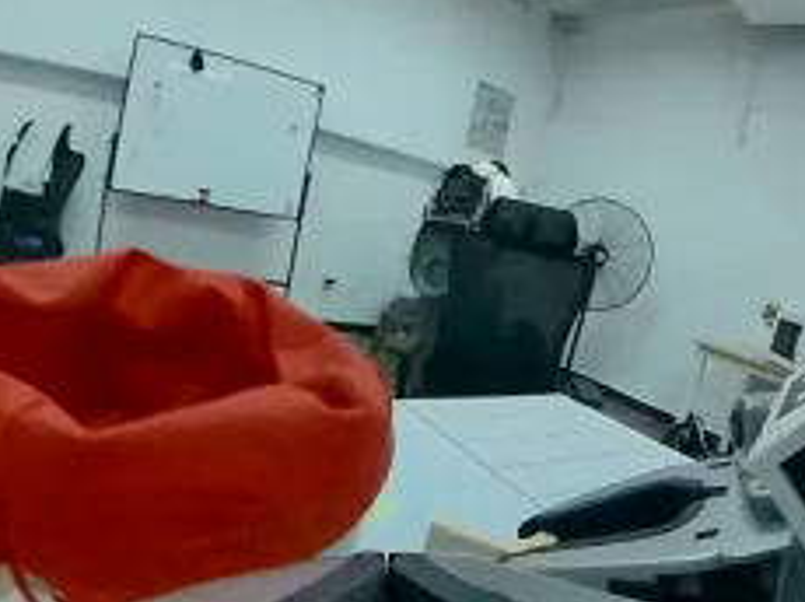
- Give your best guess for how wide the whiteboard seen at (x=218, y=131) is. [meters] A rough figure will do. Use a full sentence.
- Edge to edge, the whiteboard seen at (x=218, y=131) spans 1.13 m.
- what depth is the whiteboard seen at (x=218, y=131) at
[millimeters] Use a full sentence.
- The distance from the camera to the whiteboard seen at (x=218, y=131) is 2955 mm.
